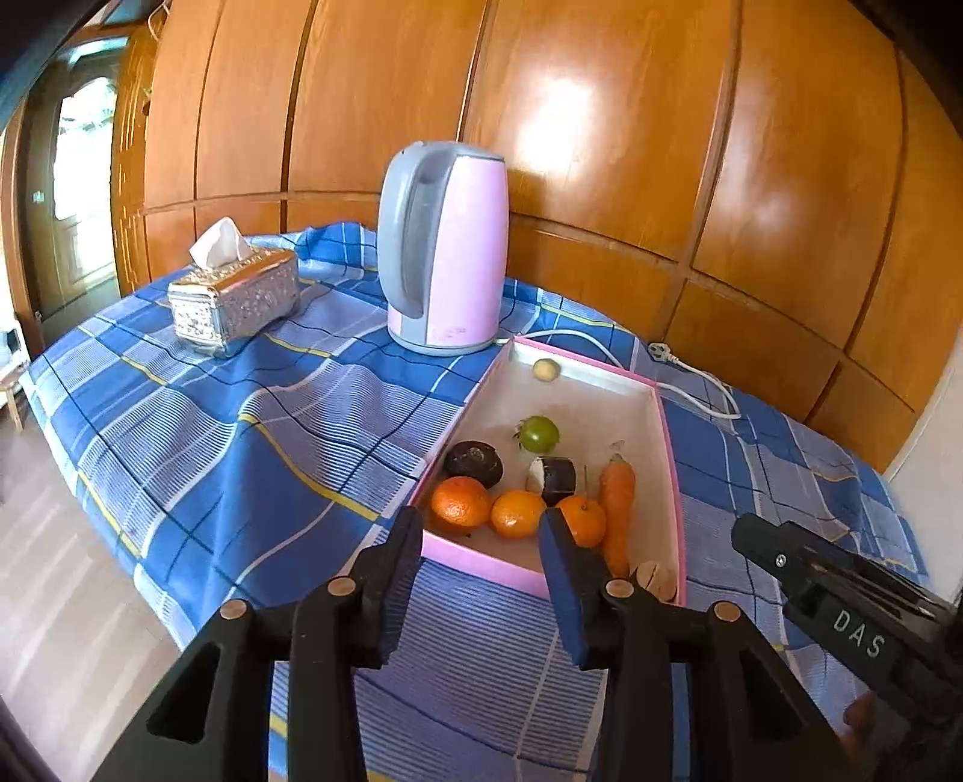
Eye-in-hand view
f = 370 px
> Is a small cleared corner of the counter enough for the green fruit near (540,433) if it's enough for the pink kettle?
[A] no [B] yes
[B]
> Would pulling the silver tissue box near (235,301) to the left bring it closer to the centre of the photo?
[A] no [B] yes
[A]
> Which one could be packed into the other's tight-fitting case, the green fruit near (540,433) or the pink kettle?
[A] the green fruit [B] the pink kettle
[A]
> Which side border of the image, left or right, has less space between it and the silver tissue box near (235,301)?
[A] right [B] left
[B]
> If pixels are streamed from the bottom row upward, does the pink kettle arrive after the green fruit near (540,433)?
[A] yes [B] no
[A]
